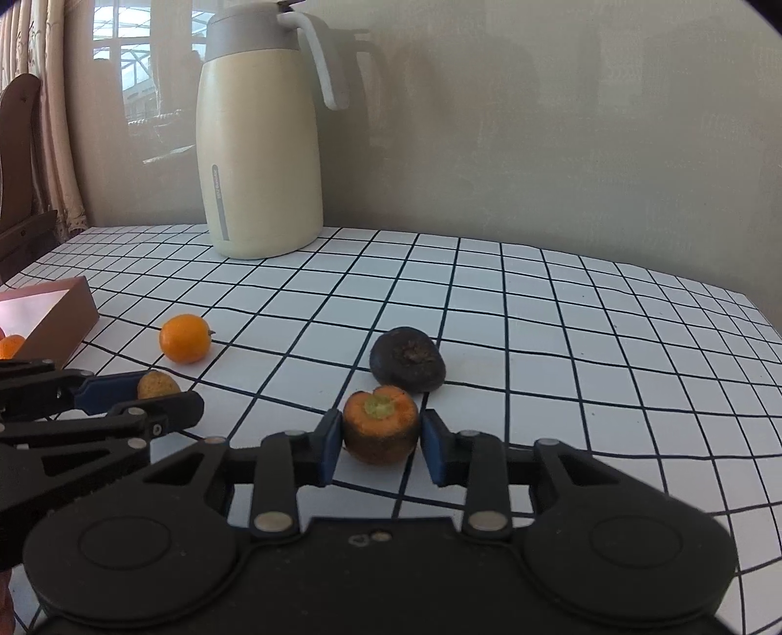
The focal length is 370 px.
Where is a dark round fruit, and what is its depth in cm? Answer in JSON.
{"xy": [405, 358], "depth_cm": 19.8}
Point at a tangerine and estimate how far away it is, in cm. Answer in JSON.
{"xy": [185, 336], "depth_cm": 21.3}
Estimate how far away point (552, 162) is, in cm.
35.1
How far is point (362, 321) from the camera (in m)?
0.269
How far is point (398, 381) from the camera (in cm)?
19.7
